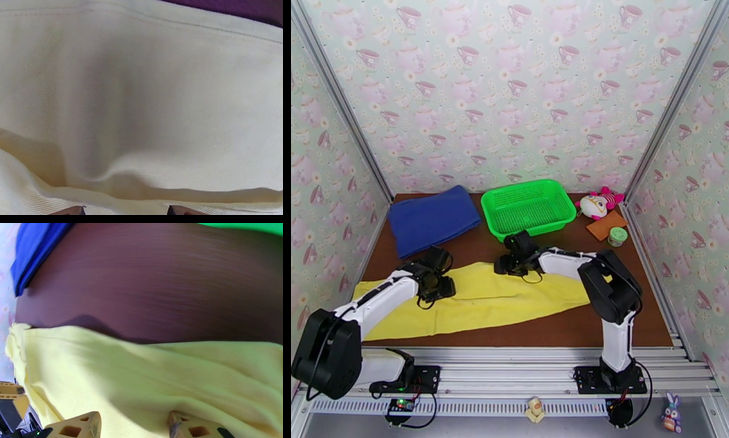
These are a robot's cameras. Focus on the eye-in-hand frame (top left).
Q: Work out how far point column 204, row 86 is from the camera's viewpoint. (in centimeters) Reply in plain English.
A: Seen from the camera, point column 204, row 86 lies at a depth of 12.2 centimeters.
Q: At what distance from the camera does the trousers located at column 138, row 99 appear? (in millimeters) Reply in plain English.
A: From the lens, the trousers located at column 138, row 99 is about 117 millimeters away.
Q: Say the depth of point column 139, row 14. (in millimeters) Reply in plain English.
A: From the viewpoint of this photo, point column 139, row 14 is 108 millimeters away.
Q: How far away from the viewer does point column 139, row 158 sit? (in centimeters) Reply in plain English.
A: Measured from the camera, point column 139, row 158 is 12.5 centimeters away.
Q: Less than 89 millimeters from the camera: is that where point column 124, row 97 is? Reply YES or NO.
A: NO
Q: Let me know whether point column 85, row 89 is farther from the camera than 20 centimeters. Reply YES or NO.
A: NO
